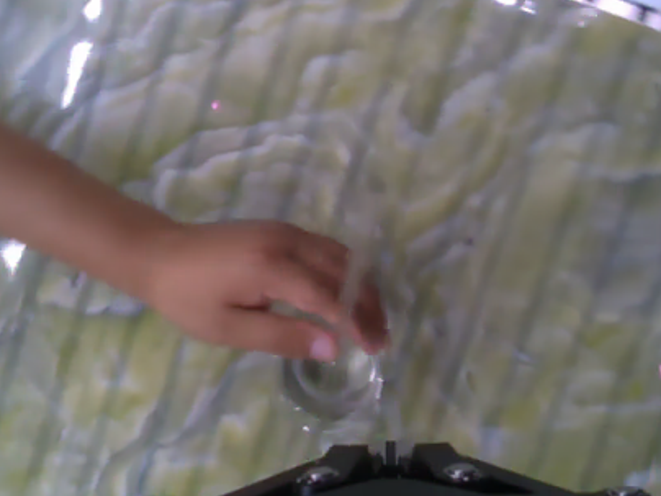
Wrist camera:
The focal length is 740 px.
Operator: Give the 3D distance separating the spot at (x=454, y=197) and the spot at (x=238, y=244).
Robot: Roughly 19.1 cm in a straight line.
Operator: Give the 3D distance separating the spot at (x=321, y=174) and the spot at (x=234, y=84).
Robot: Roughly 9.0 cm in a straight line.
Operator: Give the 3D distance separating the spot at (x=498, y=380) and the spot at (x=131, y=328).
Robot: Roughly 27.6 cm in a straight line.
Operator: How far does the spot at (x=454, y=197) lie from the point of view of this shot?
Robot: Approximately 53.4 cm.
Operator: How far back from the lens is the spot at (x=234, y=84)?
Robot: 55.0 cm or so.
